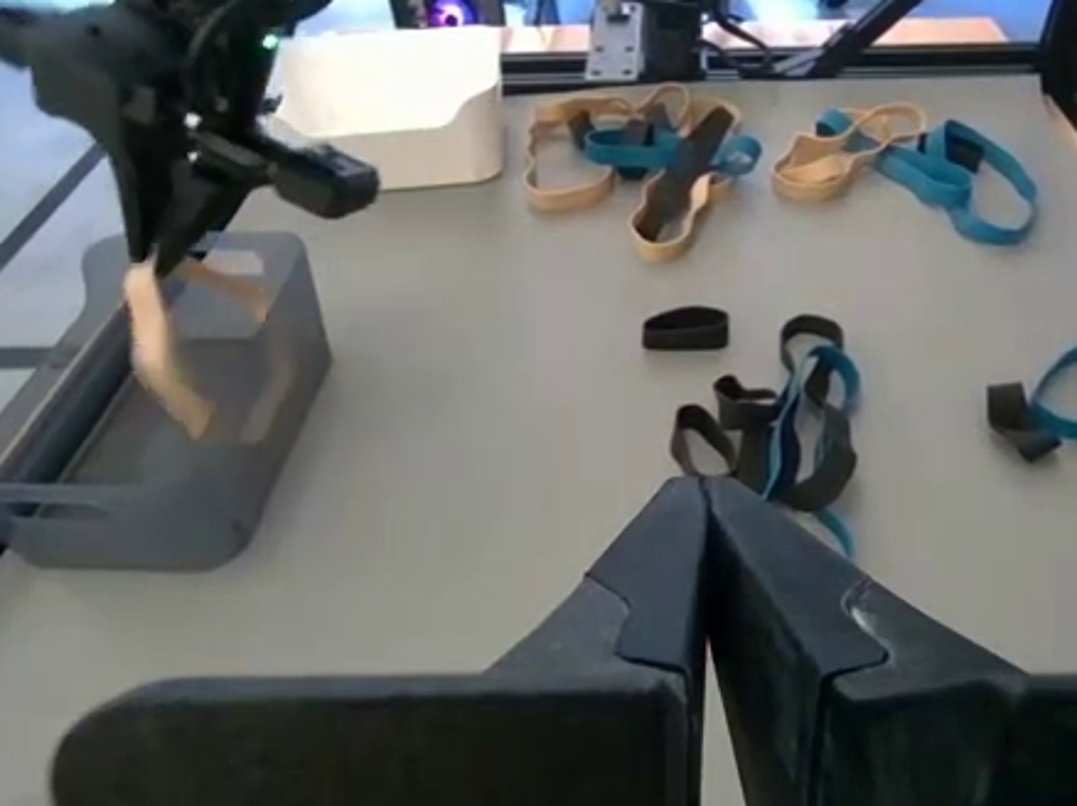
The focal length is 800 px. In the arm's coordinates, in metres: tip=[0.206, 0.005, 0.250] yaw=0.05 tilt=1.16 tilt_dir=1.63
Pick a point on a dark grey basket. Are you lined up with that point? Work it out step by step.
Dark grey basket: at (153, 502)
Where the gripper would land if lowered vertically: below the picture
Offset right in the picture ~ -0.232 m
Offset up in the picture ~ 0.158 m
Picture right, in the arm's axes = (cos(yaw), sin(yaw)) = (cos(0.05), sin(0.05)) = (0.999, 0.050)
Picture up, in the arm's axes = (-sin(yaw), cos(yaw)) = (-0.050, 0.999)
Move = offset right * picture right + offset up * picture up = -0.232 * (0.999, 0.050) + 0.158 * (-0.050, 0.999) = (-0.240, 0.146) m
New position = tip + move = (0.206, 0.005) + (-0.240, 0.146) = (-0.034, 0.151) m
Length of the move = sqrt((-0.240)**2 + 0.146**2) = 0.281 m
Lined up (within 0.02 m)? 0.281 >= 0.02, so no
